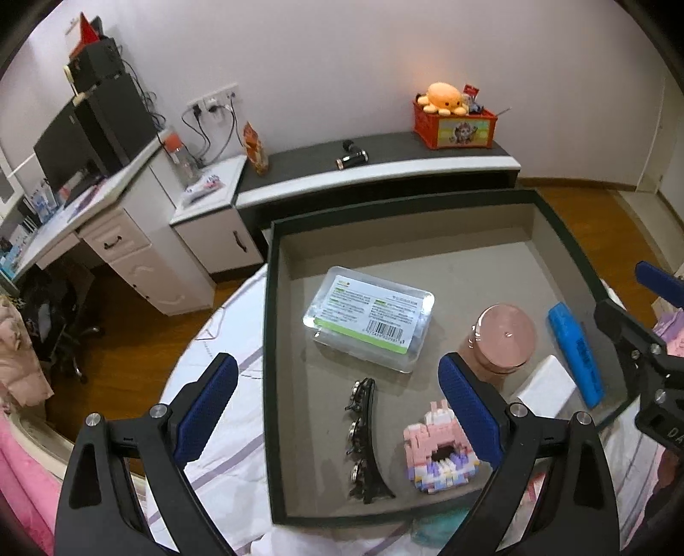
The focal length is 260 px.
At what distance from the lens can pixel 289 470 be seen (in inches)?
5.53

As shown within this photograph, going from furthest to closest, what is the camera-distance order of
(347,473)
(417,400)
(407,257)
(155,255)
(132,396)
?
(132,396)
(155,255)
(407,257)
(417,400)
(347,473)

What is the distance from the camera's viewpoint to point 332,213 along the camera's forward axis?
226 millimetres

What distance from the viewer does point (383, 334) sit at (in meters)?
0.175

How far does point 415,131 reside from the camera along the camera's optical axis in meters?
1.057

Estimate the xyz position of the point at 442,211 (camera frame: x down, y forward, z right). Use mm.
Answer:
(-67, 229, 102)

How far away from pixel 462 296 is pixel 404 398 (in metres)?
0.105

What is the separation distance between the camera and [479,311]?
8.09 inches

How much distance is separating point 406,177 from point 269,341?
0.858m

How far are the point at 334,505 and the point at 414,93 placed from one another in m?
1.305

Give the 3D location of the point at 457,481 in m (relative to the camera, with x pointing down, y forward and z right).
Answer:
(0.125, 0.116, 0.077)

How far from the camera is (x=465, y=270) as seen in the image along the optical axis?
0.231 m

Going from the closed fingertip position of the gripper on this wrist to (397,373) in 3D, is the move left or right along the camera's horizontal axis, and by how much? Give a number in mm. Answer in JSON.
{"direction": "right", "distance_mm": 48}

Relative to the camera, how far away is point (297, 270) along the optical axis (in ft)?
0.842

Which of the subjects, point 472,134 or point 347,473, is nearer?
point 347,473

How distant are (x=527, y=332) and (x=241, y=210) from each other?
96.2 centimetres

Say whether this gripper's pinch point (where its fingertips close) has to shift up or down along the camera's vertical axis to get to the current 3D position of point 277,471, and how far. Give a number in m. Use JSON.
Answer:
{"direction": "down", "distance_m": 0.076}

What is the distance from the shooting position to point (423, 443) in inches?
5.27

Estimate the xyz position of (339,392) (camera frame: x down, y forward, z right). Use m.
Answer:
(0.084, 0.187, 0.003)

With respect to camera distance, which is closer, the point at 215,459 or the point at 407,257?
the point at 215,459

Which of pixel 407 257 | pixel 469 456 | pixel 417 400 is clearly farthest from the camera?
pixel 407 257

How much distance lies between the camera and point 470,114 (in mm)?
849

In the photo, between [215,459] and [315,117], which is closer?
[215,459]

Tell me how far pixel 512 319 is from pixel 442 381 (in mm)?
79

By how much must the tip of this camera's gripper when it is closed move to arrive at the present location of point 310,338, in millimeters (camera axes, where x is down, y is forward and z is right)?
(13, 87, -20)

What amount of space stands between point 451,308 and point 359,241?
10.6 cm

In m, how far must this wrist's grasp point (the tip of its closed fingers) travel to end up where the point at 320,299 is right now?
0.072
